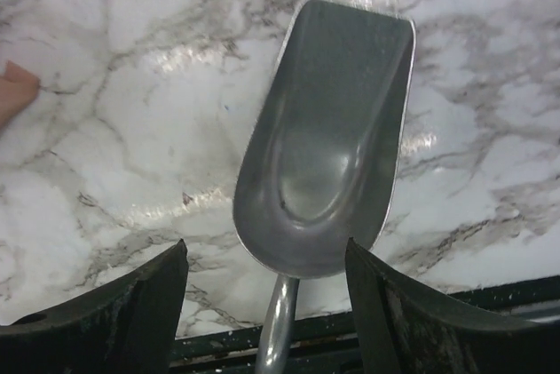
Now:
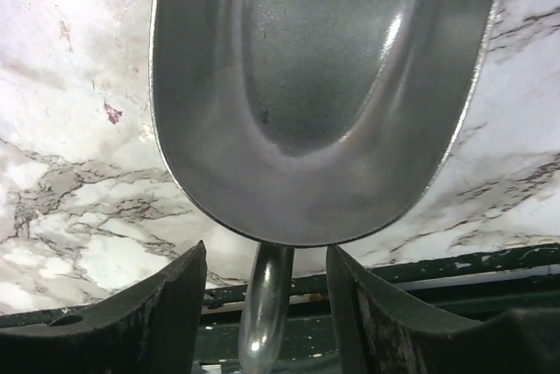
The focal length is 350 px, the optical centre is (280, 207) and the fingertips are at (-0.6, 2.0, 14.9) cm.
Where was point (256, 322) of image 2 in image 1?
[271, 339]
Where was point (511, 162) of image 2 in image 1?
[426, 236]
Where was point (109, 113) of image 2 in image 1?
[184, 198]
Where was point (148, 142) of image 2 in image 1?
[205, 217]
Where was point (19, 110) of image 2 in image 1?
[124, 194]
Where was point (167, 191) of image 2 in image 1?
[210, 251]
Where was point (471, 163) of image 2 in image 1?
[404, 237]
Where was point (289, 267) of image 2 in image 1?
[295, 297]
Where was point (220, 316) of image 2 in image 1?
[229, 361]
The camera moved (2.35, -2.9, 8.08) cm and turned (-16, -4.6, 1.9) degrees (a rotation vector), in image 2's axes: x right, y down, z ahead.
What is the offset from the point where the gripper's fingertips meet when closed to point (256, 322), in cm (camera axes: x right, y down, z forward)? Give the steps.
Same point in image 1: (271, 339)
Lens distortion: small
Corrected for the turn = (271, 339) rotated by (16, 4.6, -1.9) degrees = (302, 235)
Parallax in y = 235 - 322 = -87 px
Pixels from centre = 235 - 207 = 28 px
Depth = (focal length * move down - pixels from centre * move ahead) / parallax = (350 * (-2.9) - 28 * 8.08) / (-87) = (-1015 - 226.24) / (-87) = -1241.24 / (-87) = 14.3 cm
Right of the camera = (x - centre x) * depth / focal length = (256 - 280) * 14.3 / 350 = -1.0 cm
Down from the camera = (y - centre y) * depth / focal length = (322 - 207) * 14.3 / 350 = 4.7 cm
From the fingertips = (right, down, depth) - fingertips = (-1.0, 4.7, 14.3) - (-0.6, 2.0, 14.9) = (-0.4, 2.7, -0.6) cm
Would the fingertips close on that exact spot? maybe
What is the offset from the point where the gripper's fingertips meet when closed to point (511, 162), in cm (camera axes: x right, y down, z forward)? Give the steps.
Same point in image 1: (426, 236)
Lens distortion: small
Corrected for the turn = (426, 236) rotated by (16, 4.6, -1.9) degrees = (463, 131)
Parallax in x = 463 - 511 = -48 px
Pixels from centre = 463 - 280 = 183 px
Depth = (focal length * move right - pixels from centre * move ahead) / parallax = (350 * 2.35 - 183 * 8.08) / (-48) = (822.5 - 1478.64) / (-48) = -656.14 / (-48) = 13.7 cm
Right of the camera ~ 9.2 cm
Down from the camera ~ -1.8 cm
From the fingertips = (right, down, depth) - fingertips = (9.2, -1.8, 13.7) - (-0.6, 2.0, 14.9) = (9.8, -3.8, -1.2) cm
Would the fingertips close on that exact spot? no
